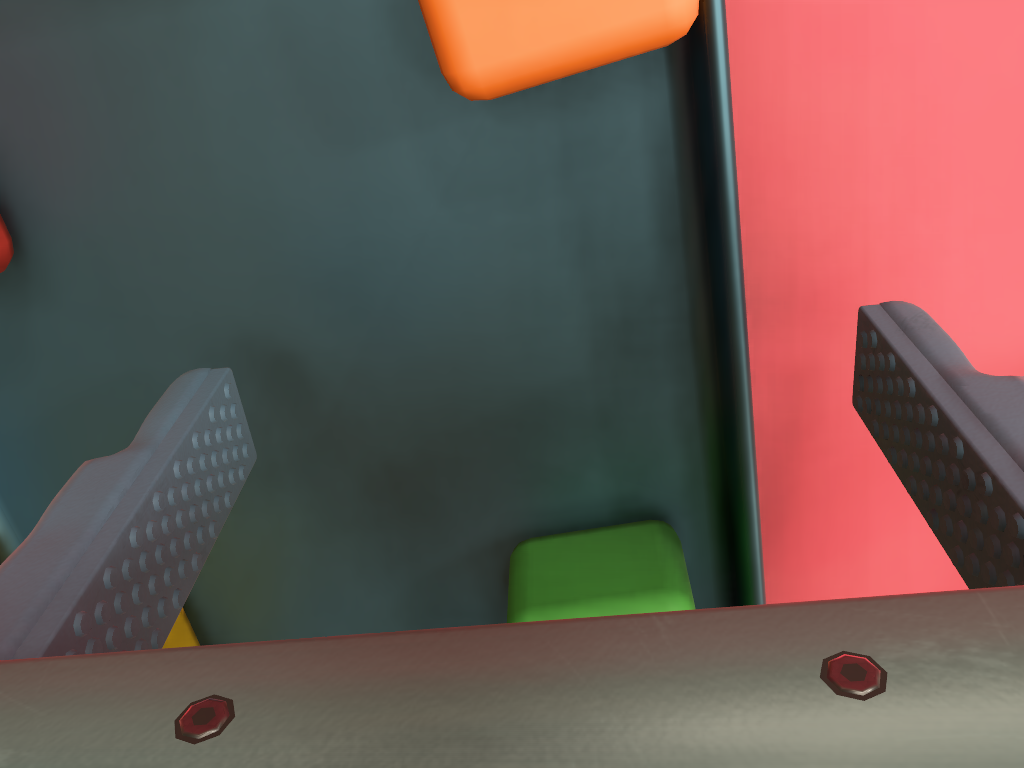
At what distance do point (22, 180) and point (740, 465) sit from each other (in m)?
0.151

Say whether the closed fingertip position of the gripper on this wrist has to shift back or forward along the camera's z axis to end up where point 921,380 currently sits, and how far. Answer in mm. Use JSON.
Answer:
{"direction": "back", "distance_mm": 34}

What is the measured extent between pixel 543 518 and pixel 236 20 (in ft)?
0.404

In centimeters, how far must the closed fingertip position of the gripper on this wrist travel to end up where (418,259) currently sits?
4.0

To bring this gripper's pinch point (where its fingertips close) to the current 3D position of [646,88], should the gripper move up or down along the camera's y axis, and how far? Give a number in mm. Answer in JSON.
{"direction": "up", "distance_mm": 54}

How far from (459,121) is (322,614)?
5.06 inches

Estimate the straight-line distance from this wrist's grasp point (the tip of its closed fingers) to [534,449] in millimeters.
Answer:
42

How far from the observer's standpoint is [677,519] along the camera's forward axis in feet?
0.693

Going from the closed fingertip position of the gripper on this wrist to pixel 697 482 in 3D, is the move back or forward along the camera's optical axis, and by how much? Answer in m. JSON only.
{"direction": "forward", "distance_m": 0.042}

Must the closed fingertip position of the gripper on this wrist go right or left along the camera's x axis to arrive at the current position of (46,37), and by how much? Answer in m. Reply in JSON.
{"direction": "left", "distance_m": 0.090}

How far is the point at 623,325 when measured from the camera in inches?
7.41

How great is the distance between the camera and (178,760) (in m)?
0.068

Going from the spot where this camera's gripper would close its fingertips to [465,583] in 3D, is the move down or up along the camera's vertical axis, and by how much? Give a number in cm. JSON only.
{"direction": "down", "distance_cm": 4.9}

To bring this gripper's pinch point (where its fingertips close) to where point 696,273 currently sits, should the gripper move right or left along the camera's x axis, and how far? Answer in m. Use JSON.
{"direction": "right", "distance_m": 0.032}

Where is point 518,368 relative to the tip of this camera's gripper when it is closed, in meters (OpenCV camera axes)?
(-0.004, -0.003, 0.030)

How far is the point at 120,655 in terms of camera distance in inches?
3.12

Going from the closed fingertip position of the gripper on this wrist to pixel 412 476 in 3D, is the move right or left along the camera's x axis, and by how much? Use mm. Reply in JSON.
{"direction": "left", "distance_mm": 28}

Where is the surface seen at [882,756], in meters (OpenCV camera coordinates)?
(0.025, 0.025, 0.061)

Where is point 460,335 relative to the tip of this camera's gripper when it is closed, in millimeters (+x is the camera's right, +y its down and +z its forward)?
(-16, -10, 27)

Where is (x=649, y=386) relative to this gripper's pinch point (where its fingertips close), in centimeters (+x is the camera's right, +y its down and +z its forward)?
(2.4, 0.0, 3.1)
